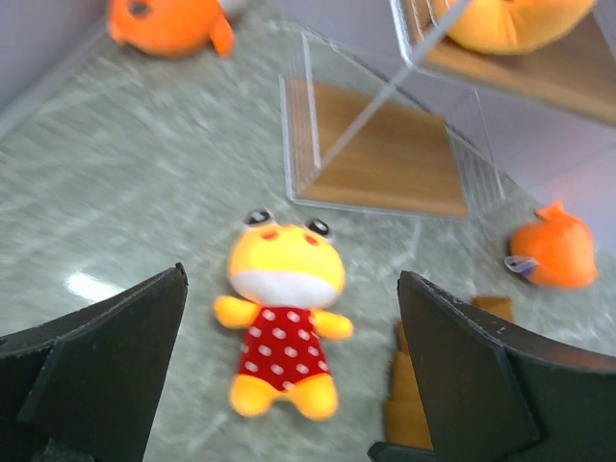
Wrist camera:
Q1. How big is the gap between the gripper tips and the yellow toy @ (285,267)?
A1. I estimate 204 millimetres.

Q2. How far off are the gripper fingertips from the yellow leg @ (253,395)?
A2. Something like 223 millimetres.

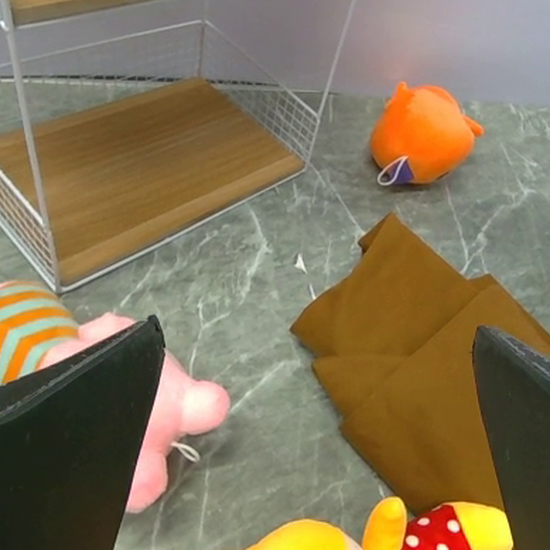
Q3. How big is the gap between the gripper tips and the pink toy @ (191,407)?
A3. I estimate 244 millimetres.

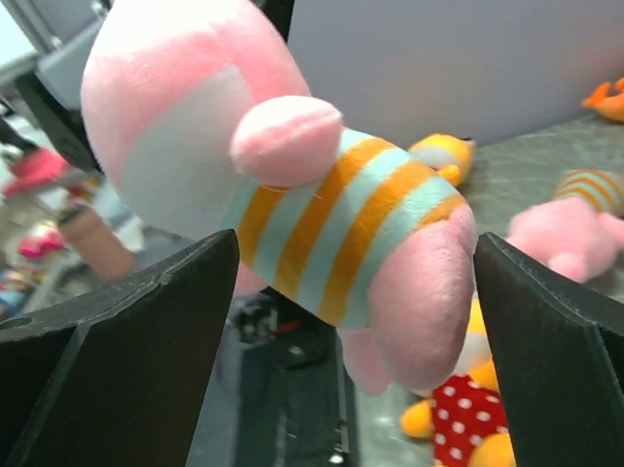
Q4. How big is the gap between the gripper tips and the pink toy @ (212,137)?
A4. I estimate 55 millimetres.

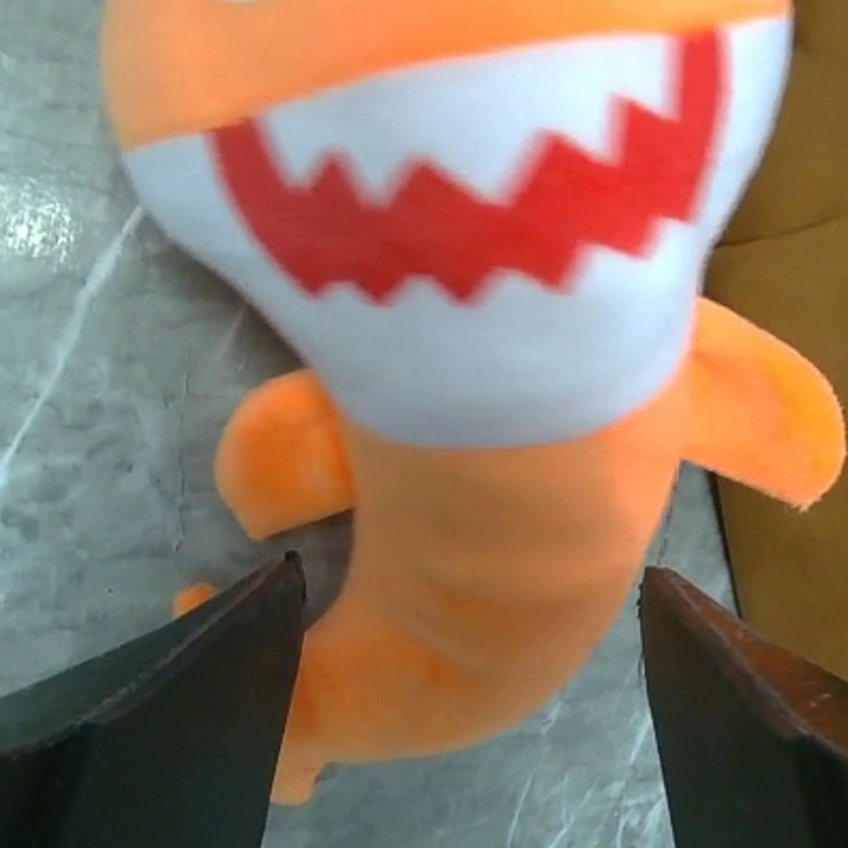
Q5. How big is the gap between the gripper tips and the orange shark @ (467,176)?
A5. I estimate 69 millimetres.

